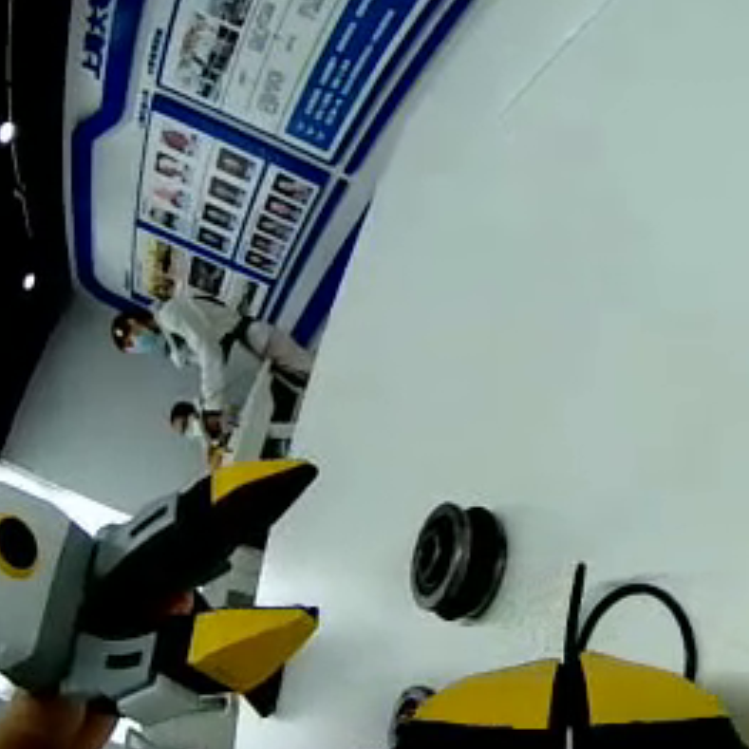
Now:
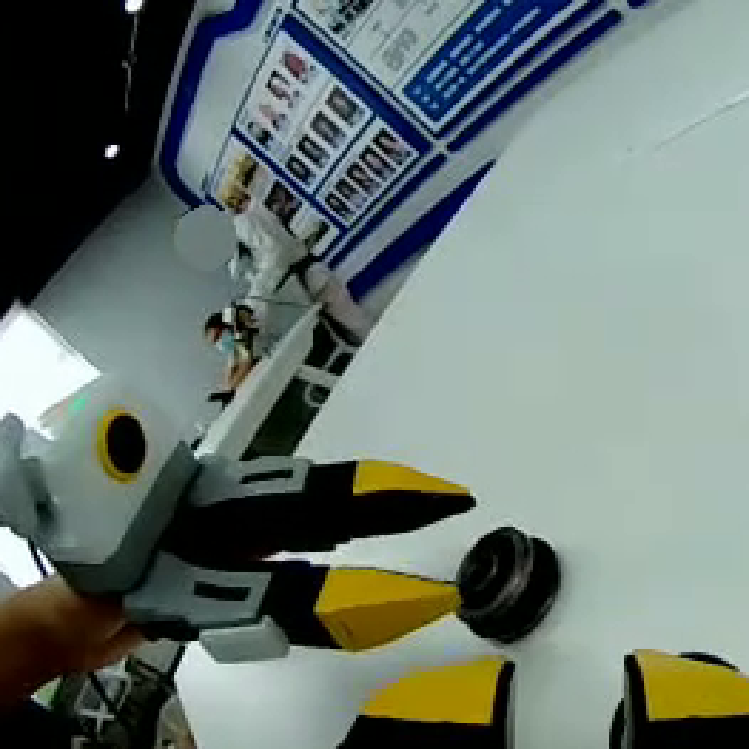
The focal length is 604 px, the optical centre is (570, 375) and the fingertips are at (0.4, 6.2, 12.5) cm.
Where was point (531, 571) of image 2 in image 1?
[471, 540]
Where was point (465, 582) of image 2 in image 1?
[417, 569]
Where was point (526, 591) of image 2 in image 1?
[471, 561]
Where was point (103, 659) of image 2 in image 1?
out of view
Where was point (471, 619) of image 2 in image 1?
[431, 605]
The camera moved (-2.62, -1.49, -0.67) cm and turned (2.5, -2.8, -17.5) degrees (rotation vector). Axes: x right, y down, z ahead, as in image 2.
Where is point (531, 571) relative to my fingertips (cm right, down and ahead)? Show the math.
In image 1: (471, 540)
Lens distortion: small
Corrected for the turn = (471, 540) rotated by (-2.5, 2.8, 17.5) degrees = (451, 533)
Disparity in x = 451 - 531 = -80 px
Pixels from centre = 451 - 570 = -119 px
Depth = (focal length · move right - pixels from centre · move ahead) / disparity = (604 · (-2.62) - (-119) · (-0.67)) / (-80) = (-1582.48 - 79.73) / (-80) = -1662.21 / (-80) = 20.8 cm
Right of the camera ≈ -1.4 cm
Down from the camera ≈ 7.0 cm
From the fingertips = (right, down, depth) - fingertips = (-1.4, 7.0, 20.8) - (0.4, 6.2, 12.5) = (-1.8, 0.8, 8.3) cm
Is that point where the fingertips would close? no
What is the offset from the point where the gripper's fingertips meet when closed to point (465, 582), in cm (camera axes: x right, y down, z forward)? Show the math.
In image 1: (417, 569)
Lens distortion: too large to triangulate
Depth by eye ≈ 21.7 cm
Right of the camera ≈ -4.0 cm
Down from the camera ≈ 7.8 cm
From the fingertips = (right, down, depth) - fingertips = (-4.0, 7.8, 21.7) - (0.4, 6.2, 12.5) = (-4.4, 1.6, 9.2) cm
Is that point where the fingertips would close? no
